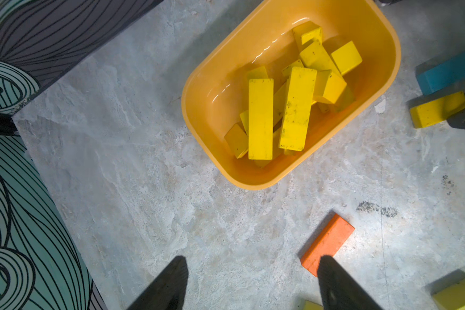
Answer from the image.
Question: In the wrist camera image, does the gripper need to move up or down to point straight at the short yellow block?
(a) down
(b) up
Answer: b

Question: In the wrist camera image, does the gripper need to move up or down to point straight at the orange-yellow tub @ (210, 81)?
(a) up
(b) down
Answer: a

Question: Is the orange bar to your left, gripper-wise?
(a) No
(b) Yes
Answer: a

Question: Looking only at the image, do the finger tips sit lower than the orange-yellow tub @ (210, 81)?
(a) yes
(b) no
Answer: a

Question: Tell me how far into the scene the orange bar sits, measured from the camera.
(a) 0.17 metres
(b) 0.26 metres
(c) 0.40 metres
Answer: b

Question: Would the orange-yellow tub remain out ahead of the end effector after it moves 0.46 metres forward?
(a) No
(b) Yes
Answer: a

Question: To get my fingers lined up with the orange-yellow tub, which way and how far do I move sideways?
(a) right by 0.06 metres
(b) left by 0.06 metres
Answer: b

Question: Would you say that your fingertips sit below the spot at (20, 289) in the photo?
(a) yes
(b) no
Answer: b

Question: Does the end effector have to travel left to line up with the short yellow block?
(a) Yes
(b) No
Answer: b

